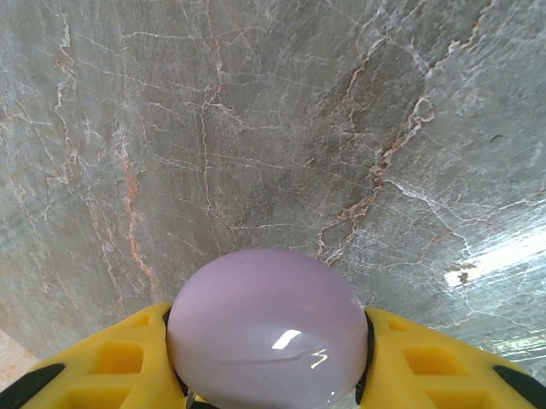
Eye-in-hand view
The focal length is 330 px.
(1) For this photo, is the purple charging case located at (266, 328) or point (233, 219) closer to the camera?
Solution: The purple charging case located at (266, 328).
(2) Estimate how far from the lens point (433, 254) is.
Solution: 11.2 cm.
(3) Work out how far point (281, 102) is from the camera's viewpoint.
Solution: 10.5 cm.
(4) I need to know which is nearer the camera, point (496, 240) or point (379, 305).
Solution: Point (496, 240).
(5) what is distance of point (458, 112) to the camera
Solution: 8.6 cm.
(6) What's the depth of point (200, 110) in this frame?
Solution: 12.0 cm.
